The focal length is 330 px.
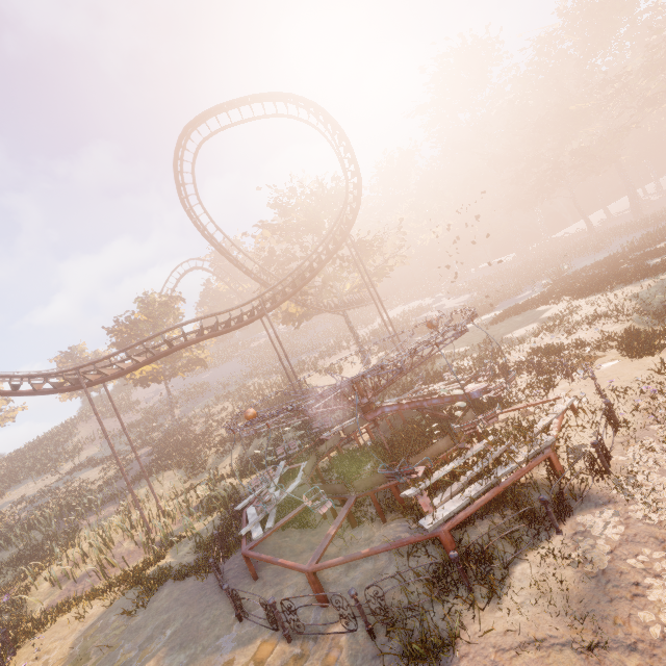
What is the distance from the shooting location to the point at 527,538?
640 cm

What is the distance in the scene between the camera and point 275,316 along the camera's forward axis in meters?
36.8

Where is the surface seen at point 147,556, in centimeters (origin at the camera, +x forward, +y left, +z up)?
(1529, 853, -1025)

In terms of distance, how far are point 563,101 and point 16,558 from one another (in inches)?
3092

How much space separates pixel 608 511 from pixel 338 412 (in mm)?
18399

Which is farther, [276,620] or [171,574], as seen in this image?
[171,574]

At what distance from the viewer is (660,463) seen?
6.59m

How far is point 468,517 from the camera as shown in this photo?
756 centimetres

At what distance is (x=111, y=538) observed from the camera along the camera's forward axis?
702 inches

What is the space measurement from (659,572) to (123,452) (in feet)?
148

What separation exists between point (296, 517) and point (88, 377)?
13.8 m

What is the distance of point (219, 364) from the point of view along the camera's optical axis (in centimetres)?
6762

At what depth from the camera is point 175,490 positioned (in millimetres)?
24188

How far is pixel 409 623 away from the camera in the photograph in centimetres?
601

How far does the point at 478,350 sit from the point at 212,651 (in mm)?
20396

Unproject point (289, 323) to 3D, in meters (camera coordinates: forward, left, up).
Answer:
(34.69, 4.50, 1.03)

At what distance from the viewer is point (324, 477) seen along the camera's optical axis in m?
14.4

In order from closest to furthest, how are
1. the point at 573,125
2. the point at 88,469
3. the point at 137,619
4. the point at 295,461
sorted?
the point at 137,619 → the point at 295,461 → the point at 88,469 → the point at 573,125

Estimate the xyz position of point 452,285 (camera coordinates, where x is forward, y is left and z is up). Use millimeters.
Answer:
(61438, -21983, 8736)

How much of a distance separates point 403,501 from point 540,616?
4660mm

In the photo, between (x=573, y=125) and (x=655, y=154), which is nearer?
(x=573, y=125)

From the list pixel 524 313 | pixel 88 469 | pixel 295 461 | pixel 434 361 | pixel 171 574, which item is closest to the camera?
pixel 171 574

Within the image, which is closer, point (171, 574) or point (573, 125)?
point (171, 574)
